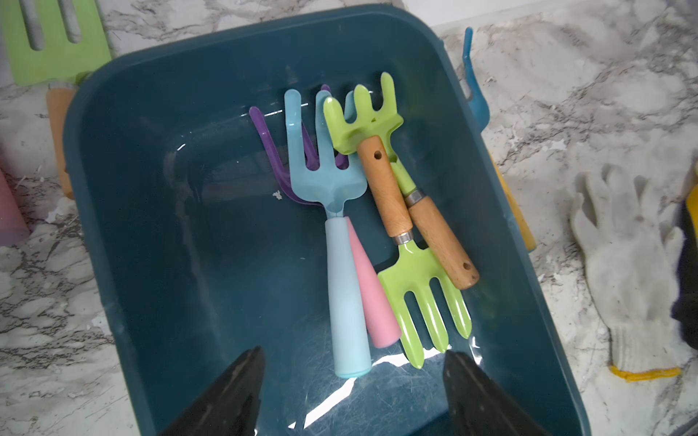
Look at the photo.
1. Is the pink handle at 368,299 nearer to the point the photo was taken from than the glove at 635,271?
Yep.
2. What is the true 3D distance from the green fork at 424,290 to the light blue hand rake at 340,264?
9.1 cm.
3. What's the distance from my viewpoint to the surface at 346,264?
17.6 cm.
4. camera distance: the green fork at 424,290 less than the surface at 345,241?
Nope.
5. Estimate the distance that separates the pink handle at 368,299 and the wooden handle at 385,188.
8.3 cm.
